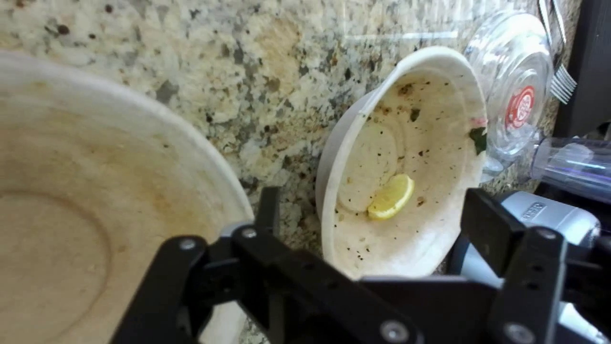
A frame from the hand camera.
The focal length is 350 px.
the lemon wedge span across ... 1.0 inches.
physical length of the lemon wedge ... 2.0 inches.
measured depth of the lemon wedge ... 12.7 inches.
